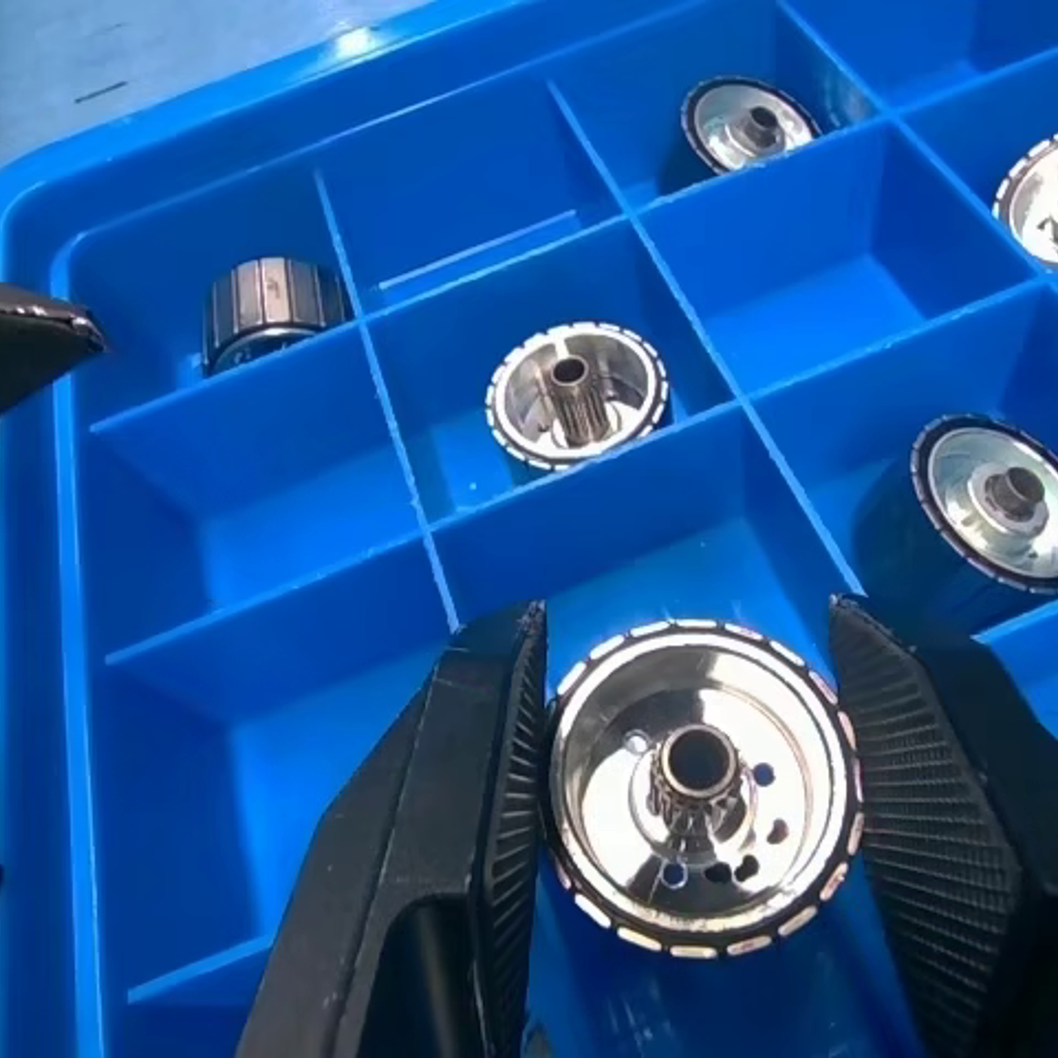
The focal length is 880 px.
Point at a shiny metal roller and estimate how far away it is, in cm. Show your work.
Location: (708, 816)
Opposite edges: (706, 620), (706, 957)
Size in pixels = 957 − 620 = 337 px
True size ≈ 3.7 cm
Depth = focal length × true size ÷ size in pixels = 880 × 3.7 ÷ 337 = 9.7 cm
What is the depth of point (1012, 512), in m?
0.13
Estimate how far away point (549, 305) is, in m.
0.17
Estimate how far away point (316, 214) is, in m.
0.18
